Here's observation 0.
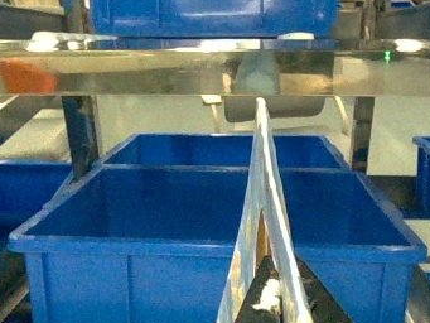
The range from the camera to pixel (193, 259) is 0.573 meters.
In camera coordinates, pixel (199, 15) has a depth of 0.680 meters.
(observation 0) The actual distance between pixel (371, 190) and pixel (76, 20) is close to 0.735 meters.
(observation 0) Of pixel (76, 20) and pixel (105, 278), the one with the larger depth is pixel (76, 20).
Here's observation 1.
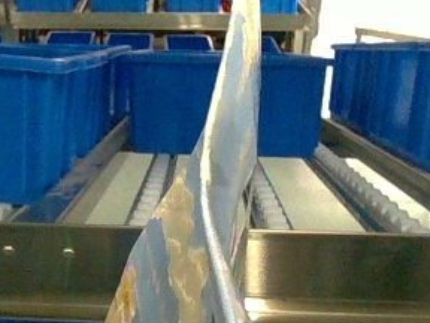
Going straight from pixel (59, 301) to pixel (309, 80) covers 0.544 meters.
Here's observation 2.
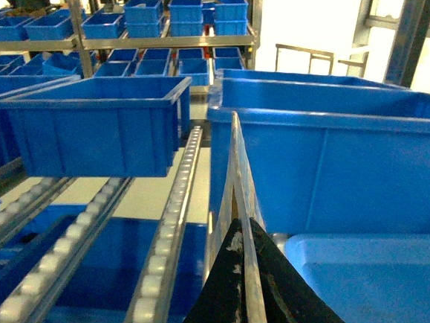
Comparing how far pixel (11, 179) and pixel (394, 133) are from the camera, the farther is pixel (11, 179).
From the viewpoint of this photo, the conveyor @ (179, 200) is 0.600 meters away.
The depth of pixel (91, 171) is 0.653 meters.
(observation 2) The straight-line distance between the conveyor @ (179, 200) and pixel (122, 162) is 0.154 meters.
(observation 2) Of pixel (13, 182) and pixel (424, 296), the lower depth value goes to pixel (424, 296).
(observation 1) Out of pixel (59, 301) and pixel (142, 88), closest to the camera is pixel (59, 301).
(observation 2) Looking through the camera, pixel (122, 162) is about 0.643 meters away.
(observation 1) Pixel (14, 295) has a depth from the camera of 0.529 meters.
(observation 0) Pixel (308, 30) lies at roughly 0.673 meters from the camera.
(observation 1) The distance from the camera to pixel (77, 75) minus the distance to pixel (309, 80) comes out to -0.162 meters.
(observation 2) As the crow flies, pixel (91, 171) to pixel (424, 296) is 0.611 meters.
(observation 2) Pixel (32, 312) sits 0.348 meters from the camera.
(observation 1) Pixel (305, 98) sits 0.932 meters from the camera.
